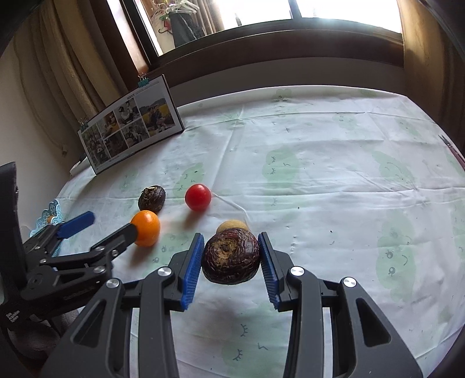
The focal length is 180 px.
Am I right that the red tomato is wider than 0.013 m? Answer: yep
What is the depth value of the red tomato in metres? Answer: Around 0.186 m.
